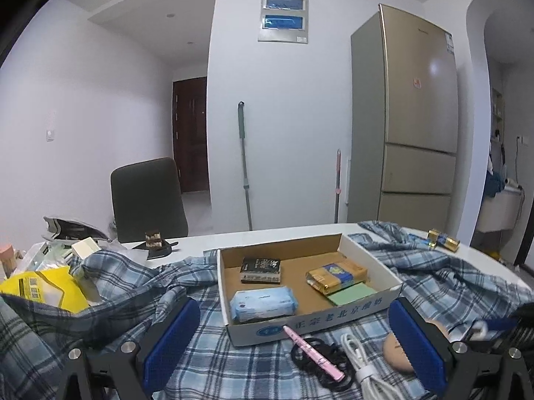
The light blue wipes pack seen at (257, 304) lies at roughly 27.4 centimetres from the camera.
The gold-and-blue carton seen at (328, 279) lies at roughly 33.2 centimetres from the camera.
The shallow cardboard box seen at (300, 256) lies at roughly 43.2 centimetres from the camera.
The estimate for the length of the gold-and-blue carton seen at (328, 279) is 9.0 centimetres.
